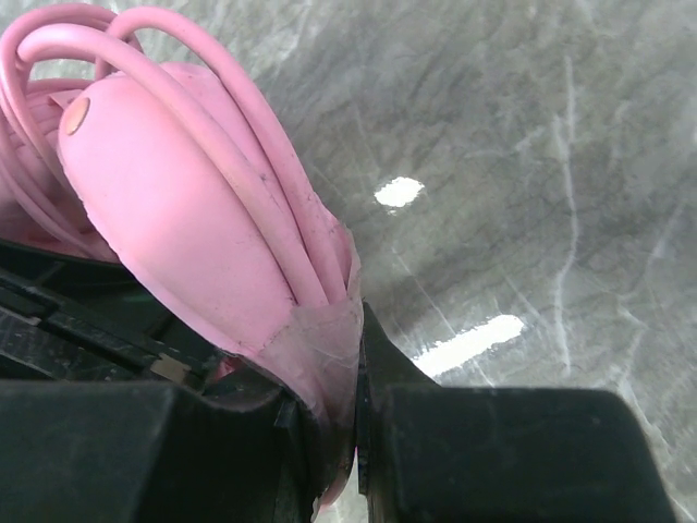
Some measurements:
- Say whether point [327, 60] is located less than 12in from the camera that shot this.
- yes
- Are the camera and the pink headphones at [197, 229] separated by more than 2in?
- yes
- what is distance of point [675, 292] to the camera
Use inches. Tell me briefly.
- About 6.6in from the camera.
- Quick one: depth of point [581, 234]? Use inches. Tell me briefly.
- About 7.0in.
